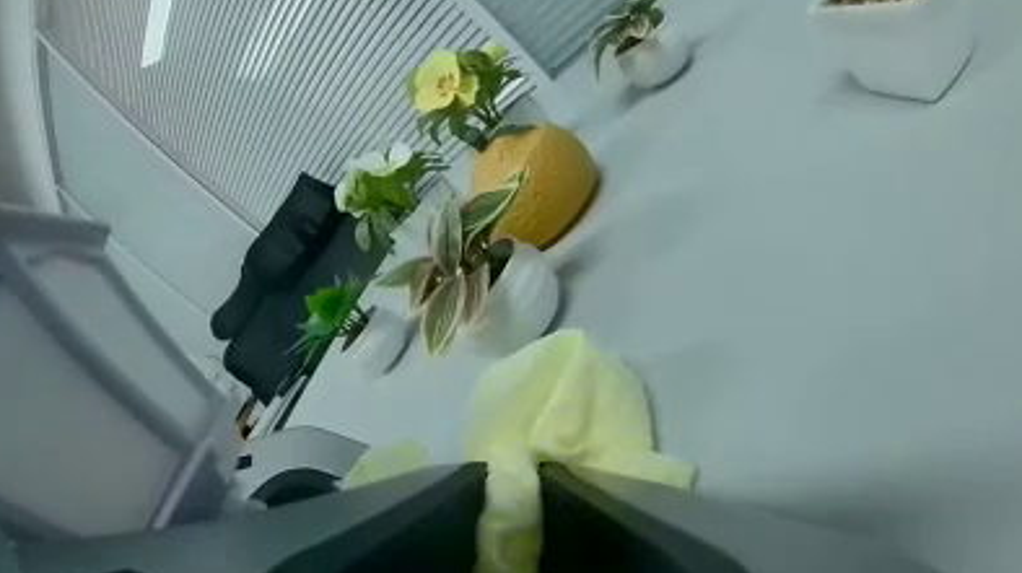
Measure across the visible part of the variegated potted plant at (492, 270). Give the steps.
Physical span: about 6.8 cm
Edges: (411, 301), (540, 253)
Apparent span = sqrt((540 - 411)^2 + (301 - 253)^2) = 138 px
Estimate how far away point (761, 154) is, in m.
0.17
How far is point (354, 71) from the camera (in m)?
0.80
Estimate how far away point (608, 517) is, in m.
0.07
